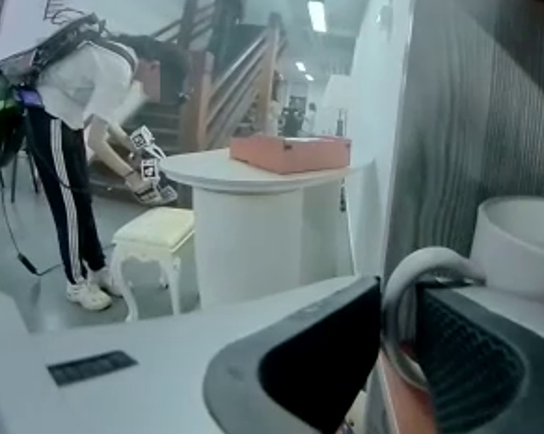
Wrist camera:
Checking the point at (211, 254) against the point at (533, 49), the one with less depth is the point at (533, 49).
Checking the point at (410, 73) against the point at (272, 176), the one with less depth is the point at (410, 73).
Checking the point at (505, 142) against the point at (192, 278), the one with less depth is the point at (505, 142).
